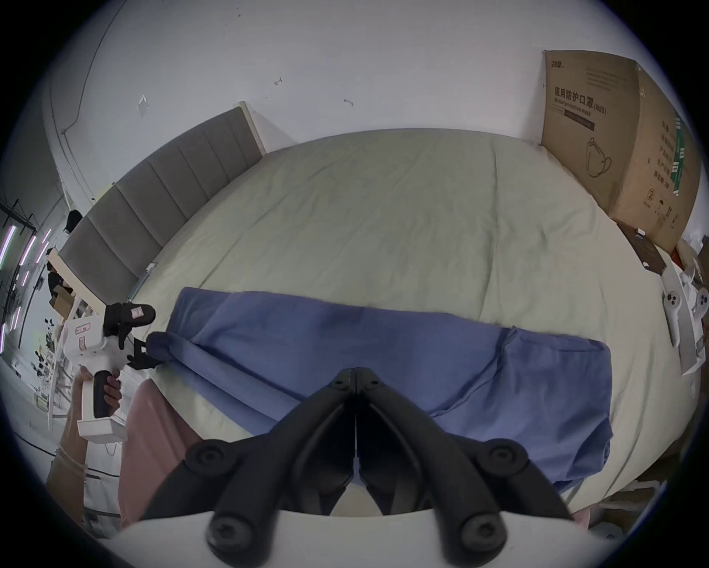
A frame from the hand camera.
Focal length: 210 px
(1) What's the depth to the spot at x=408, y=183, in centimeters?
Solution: 41.8 cm.
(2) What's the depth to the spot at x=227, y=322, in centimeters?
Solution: 26.1 cm.
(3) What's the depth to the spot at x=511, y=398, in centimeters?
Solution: 13.6 cm.
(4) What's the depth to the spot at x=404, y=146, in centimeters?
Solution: 58.8 cm.
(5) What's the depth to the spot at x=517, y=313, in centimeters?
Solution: 20.1 cm.
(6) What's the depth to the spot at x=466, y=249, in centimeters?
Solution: 27.5 cm.
